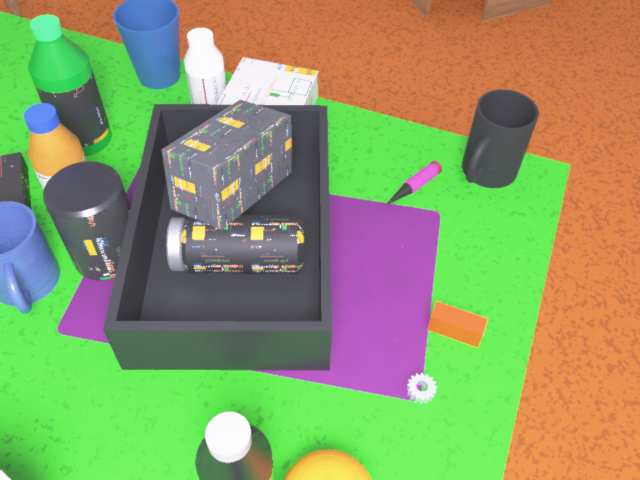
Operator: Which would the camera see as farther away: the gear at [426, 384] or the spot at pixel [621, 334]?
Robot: Of the gear at [426, 384] and the spot at pixel [621, 334], the one with the larger depth is the spot at pixel [621, 334].
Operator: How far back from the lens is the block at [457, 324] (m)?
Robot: Looking through the camera, the block at [457, 324] is about 0.643 m away.
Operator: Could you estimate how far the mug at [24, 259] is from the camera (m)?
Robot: The estimated depth of the mug at [24, 259] from the camera is 0.634 m.
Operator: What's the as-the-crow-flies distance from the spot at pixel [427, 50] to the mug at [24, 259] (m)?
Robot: The mug at [24, 259] lies at a distance from the spot at pixel [427, 50] of about 1.740 m.
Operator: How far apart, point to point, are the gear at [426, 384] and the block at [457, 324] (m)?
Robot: distance from the gear at [426, 384] to the block at [457, 324] is roughly 0.067 m
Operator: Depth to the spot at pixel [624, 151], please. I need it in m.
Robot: Relative to the camera, the spot at pixel [624, 151] sits at a depth of 1.854 m.
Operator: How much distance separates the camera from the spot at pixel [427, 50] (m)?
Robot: Along the camera's viewing axis, the spot at pixel [427, 50] is 2.128 m out.
